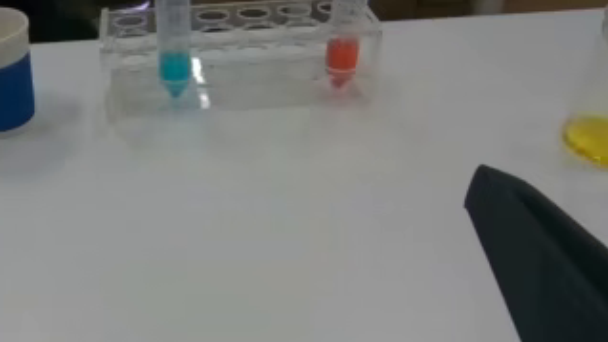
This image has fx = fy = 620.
<question>distance from camera to the spot at pixel (369, 102)? Answer in m.</question>
<answer>The depth is 0.585 m.</answer>
<question>distance from camera to the spot at pixel (360, 23)? Answer in m.</question>
<answer>The depth is 0.540 m.</answer>
<question>distance from camera to the spot at pixel (129, 27)? Answer in m.</question>
<answer>The depth is 0.543 m.</answer>
<question>distance from camera to the spot at pixel (429, 169)? Answer in m.</question>
<answer>The depth is 0.509 m.</answer>
<question>distance from camera to the spot at pixel (519, 136)? Answer in m.</question>
<answer>The depth is 0.556 m.</answer>
<question>distance from camera to the spot at pixel (471, 121)? Answer in m.</question>
<answer>The depth is 0.569 m.</answer>
